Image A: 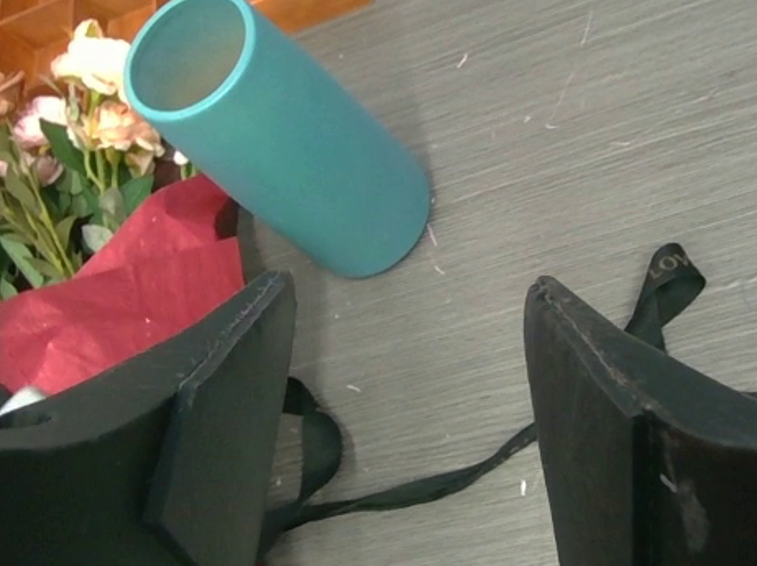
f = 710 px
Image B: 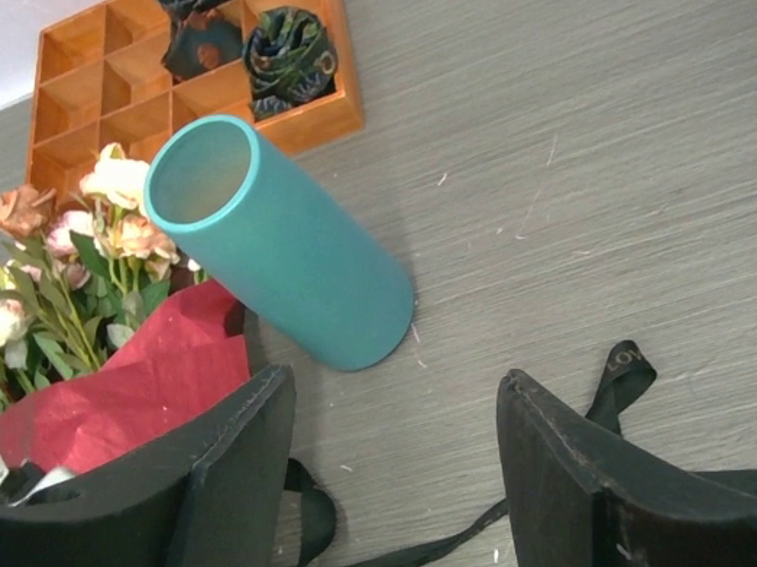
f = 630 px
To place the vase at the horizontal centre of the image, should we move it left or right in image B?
right
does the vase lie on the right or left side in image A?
left
